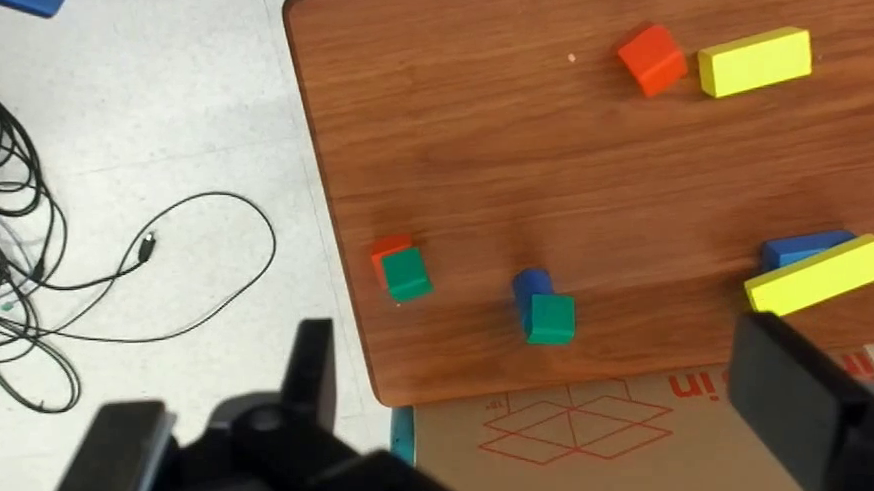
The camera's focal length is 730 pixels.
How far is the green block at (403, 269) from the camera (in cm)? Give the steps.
Physical size ≈ 3.8 cm
Edges: (397, 252), (414, 298)
Size in pixels = √((414 − 397)² + (298 − 252)²) = 49 px
Distance from the camera = focal length × physical size / size in pixels = 730 × 3.8 / 49 = 56.6 cm
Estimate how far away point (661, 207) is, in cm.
56.1
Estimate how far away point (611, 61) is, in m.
0.516
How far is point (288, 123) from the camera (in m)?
1.335
